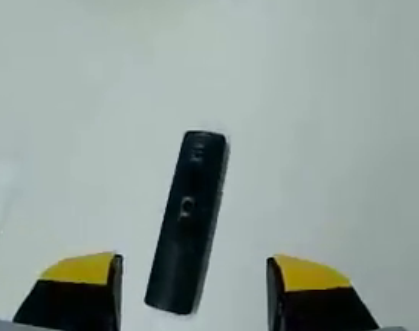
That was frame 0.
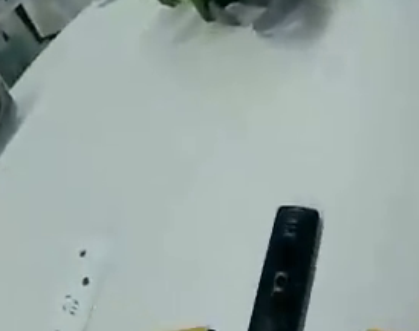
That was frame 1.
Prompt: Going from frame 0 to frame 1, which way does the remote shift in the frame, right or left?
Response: right

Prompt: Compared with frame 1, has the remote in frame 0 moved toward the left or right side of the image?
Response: left

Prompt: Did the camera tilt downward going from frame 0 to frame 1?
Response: no

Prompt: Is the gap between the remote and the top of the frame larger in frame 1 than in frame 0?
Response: yes

